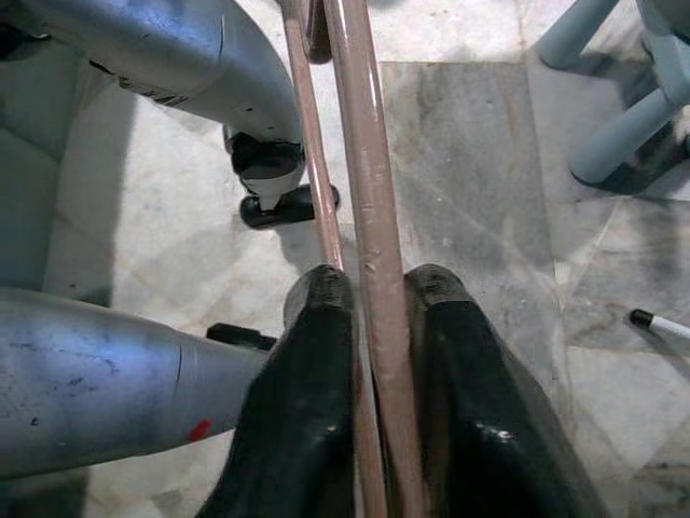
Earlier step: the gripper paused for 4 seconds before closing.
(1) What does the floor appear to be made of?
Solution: The floor appears to be made of marble or similar stone tiles.
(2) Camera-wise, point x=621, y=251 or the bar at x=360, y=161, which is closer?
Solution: The bar at x=360, y=161
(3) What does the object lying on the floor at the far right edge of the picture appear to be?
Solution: It appears to be a white pen or marker with a black end.
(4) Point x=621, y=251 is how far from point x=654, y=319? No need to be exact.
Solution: 14cm
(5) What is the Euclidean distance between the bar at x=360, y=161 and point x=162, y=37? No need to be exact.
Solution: 26cm
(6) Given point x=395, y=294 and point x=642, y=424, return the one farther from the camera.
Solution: Point x=642, y=424
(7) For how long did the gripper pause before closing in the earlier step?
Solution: 4 seconds
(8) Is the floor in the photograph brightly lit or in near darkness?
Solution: Brightly lit
